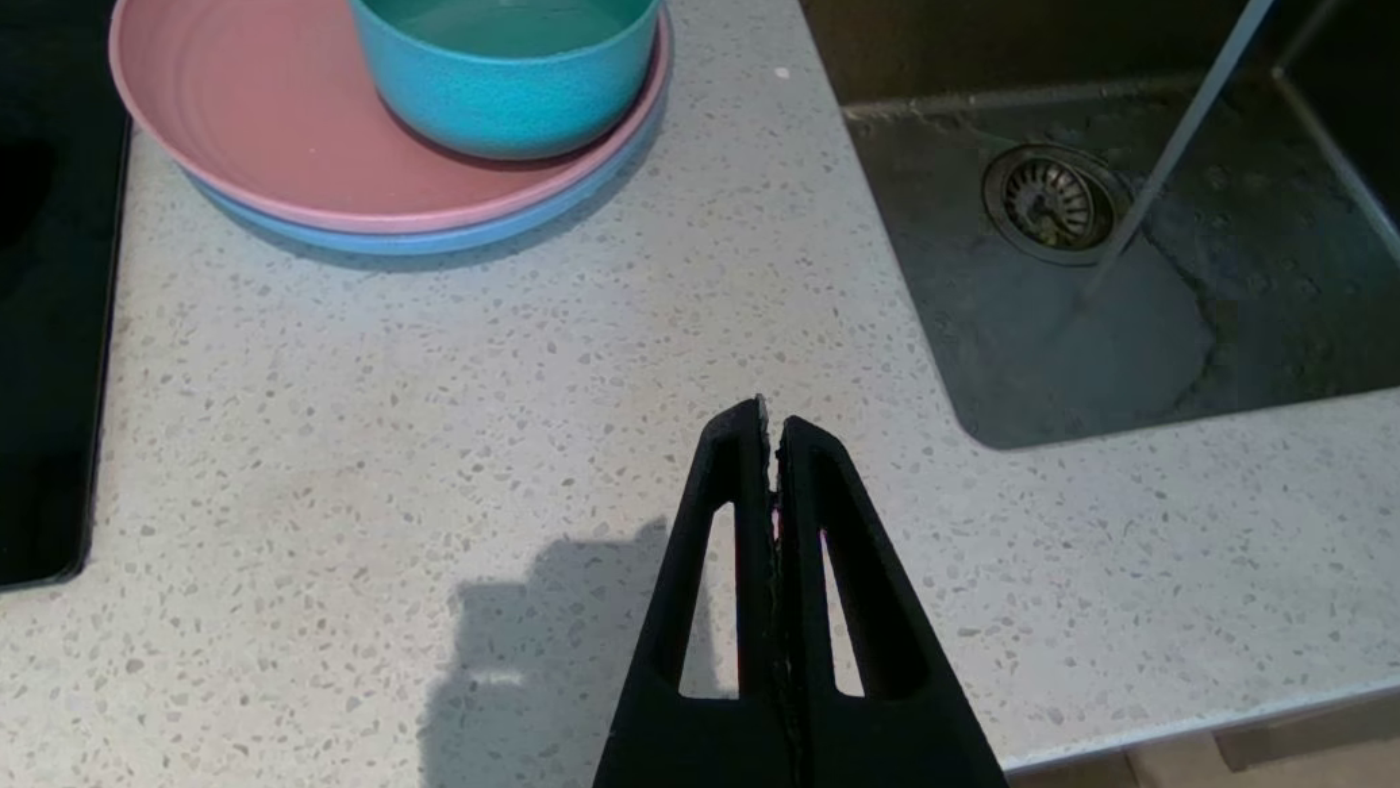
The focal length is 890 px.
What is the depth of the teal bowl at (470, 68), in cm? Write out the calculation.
True span ≈ 9.6 cm
Opposite edges: (370, 68), (647, 68)
Apparent span = 647 - 370 = 277 px
Distance from the camera = focal length × true span / apparent span = 890 × 9.6 / 277 = 30.8 cm
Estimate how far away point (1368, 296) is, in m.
0.602
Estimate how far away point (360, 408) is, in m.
0.304
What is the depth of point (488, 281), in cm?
33.0
